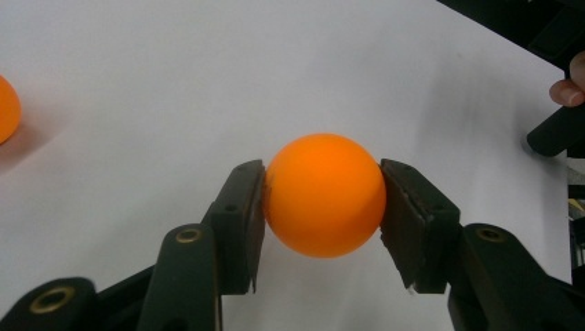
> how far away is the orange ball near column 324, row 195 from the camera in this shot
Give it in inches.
approx. 2.9 inches
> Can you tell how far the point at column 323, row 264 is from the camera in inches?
approx. 5.7 inches
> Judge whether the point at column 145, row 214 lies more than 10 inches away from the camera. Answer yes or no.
no
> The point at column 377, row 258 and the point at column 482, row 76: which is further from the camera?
the point at column 482, row 76
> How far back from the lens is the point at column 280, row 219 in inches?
approx. 3.1 inches
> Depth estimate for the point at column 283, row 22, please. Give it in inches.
approx. 9.4 inches
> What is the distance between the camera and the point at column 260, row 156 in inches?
approx. 6.6 inches
